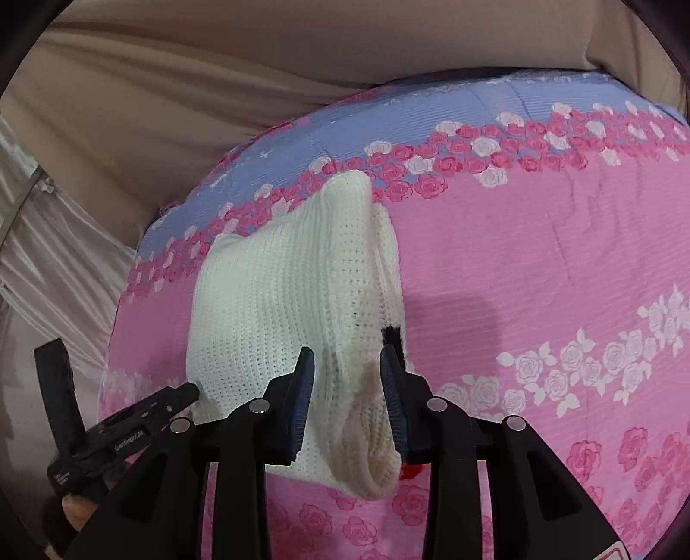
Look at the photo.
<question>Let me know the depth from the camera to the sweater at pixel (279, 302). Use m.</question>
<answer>Approx. 0.202 m</answer>
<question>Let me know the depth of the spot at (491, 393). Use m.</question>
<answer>Approx. 0.159 m</answer>
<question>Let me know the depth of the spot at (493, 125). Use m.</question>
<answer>Approx. 0.256 m</answer>
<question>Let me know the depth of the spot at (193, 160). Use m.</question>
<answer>Approx. 0.531 m</answer>
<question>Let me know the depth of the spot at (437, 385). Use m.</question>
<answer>Approx. 0.179 m</answer>
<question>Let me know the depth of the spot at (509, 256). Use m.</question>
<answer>Approx. 0.193 m</answer>
